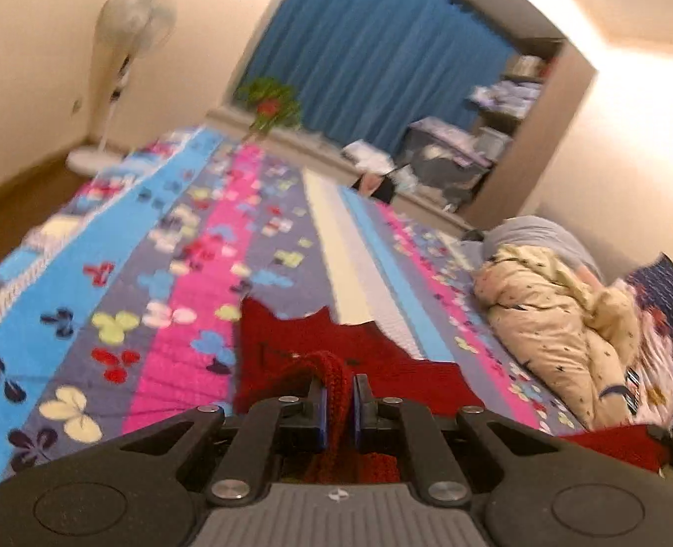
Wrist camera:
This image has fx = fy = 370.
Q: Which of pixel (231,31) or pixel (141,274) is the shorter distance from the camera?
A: Pixel (141,274).
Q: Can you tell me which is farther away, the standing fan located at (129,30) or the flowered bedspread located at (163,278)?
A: The standing fan.
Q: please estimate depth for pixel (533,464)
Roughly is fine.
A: 61 millimeters.
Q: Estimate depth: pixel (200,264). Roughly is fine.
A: 672 millimeters.
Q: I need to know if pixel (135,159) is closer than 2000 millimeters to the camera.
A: Yes.
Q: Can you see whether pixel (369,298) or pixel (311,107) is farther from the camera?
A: Pixel (311,107).
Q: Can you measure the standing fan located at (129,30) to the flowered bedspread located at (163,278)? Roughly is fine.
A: 1669 millimeters.
